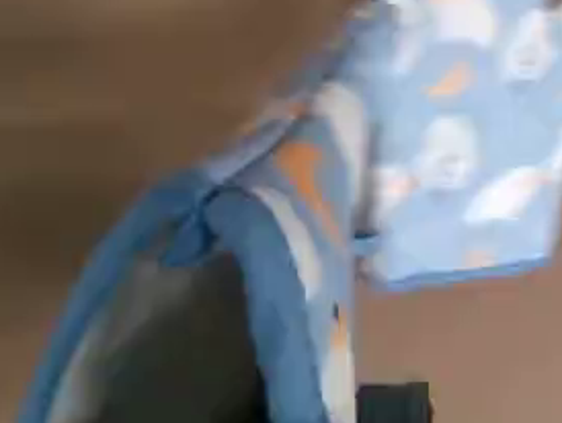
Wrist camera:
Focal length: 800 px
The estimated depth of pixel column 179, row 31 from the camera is 15.9 in.
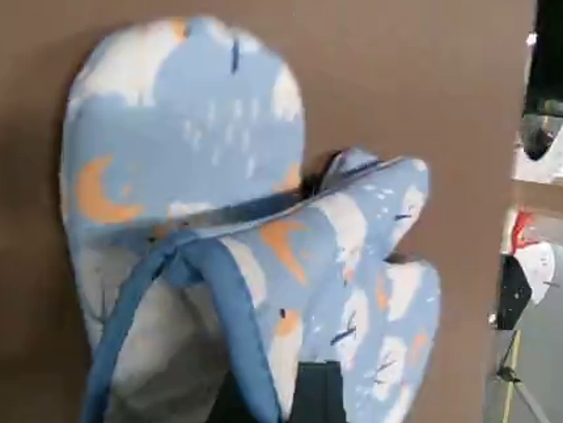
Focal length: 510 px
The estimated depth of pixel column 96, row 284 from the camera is 7.1 in.
